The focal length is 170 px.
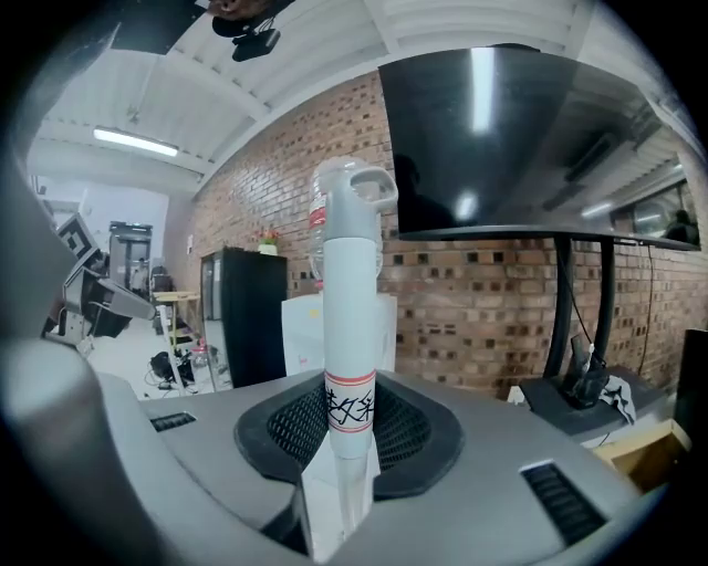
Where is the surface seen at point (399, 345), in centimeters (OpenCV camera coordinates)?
(21.5, 30.2, 74.7)

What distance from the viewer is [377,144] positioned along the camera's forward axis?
774mm

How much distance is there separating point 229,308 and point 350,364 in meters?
0.85

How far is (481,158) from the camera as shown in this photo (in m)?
0.27

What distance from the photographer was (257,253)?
821 mm

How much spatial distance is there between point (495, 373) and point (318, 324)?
792mm

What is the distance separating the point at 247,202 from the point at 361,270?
171.4cm

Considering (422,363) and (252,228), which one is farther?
(252,228)

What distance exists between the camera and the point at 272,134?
117.9 centimetres

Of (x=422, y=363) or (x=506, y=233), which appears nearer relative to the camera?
(x=506, y=233)

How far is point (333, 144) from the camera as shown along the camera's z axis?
895mm

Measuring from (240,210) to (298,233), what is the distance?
87.4 cm

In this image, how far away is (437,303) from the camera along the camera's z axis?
26.71 inches

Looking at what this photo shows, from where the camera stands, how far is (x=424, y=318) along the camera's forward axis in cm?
70.2

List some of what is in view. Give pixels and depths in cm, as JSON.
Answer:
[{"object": "white bottle", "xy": [351, 289], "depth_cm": 7.5}]

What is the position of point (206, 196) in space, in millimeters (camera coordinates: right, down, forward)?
(-2200, -1271, 1847)

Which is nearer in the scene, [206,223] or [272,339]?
[272,339]

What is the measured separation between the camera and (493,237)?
30.4cm
